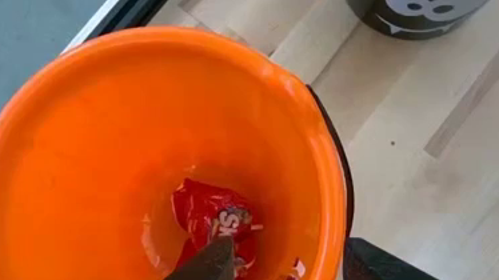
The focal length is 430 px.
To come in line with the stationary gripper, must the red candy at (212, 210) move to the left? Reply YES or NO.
NO.
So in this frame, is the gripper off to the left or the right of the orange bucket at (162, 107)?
Right.
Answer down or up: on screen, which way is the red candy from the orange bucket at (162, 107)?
Down.
